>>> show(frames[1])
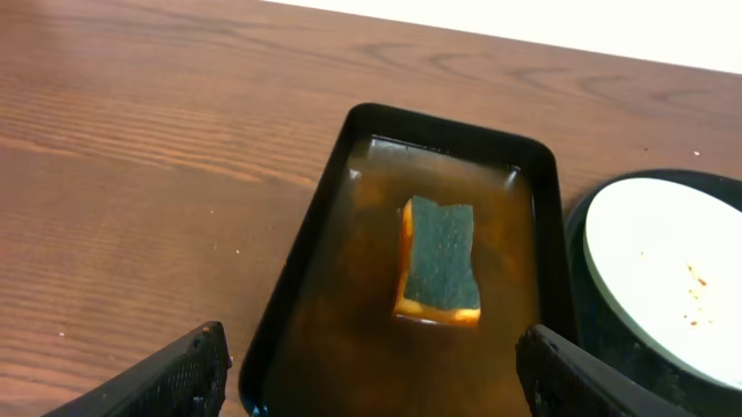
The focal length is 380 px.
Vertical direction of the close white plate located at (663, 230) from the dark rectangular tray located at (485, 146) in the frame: down
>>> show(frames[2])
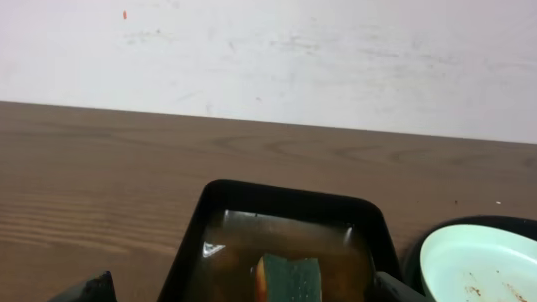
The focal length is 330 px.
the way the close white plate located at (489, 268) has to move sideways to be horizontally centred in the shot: left.
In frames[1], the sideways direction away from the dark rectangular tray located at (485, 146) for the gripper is left.
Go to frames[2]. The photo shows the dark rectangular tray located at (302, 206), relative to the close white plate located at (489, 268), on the left.
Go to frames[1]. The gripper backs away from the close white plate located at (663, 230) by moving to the left.
